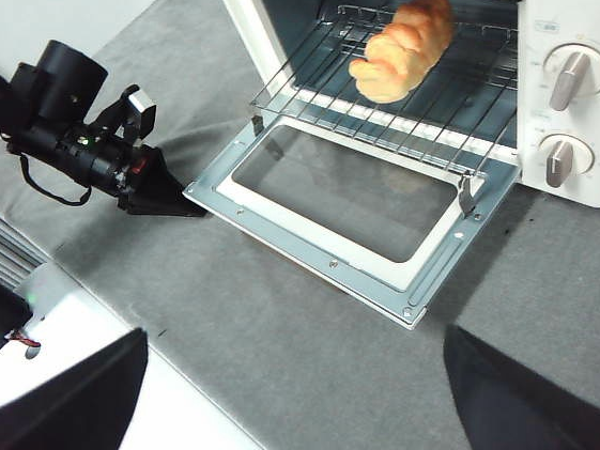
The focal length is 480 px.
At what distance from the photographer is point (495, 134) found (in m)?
0.45

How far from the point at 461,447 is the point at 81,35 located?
154.5 cm

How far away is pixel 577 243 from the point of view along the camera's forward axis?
0.38 meters

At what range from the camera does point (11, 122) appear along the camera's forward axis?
43.7cm

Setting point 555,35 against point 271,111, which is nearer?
point 555,35

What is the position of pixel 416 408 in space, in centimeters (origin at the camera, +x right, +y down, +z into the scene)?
(8.5, 13.4, 35.3)

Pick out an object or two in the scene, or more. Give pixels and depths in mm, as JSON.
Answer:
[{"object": "oven", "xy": [575, 26], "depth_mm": 267}]

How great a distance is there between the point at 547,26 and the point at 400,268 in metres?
0.19

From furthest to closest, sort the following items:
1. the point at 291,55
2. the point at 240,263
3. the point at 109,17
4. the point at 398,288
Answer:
the point at 109,17 → the point at 291,55 → the point at 240,263 → the point at 398,288

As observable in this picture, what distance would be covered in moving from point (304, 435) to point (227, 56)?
1.778 ft

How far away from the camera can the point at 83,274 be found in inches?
21.65

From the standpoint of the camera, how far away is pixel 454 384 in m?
0.11

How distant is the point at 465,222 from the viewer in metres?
0.39

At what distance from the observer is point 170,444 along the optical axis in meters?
0.40

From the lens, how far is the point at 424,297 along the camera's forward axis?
36.0 centimetres

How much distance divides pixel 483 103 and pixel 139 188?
352mm

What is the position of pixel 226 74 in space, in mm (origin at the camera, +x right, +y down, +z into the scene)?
(-104, -213, 682)
